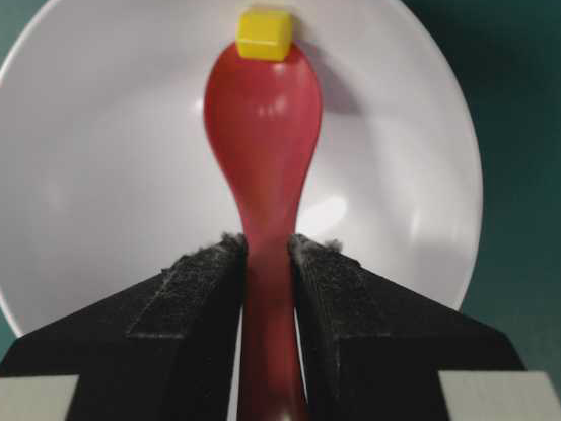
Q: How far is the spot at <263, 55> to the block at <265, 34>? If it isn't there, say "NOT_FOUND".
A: Best guess: 6 mm.
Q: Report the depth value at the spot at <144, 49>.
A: The depth is 230 mm.
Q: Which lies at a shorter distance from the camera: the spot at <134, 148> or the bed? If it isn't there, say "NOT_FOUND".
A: NOT_FOUND
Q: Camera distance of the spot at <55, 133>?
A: Roughly 224 mm.
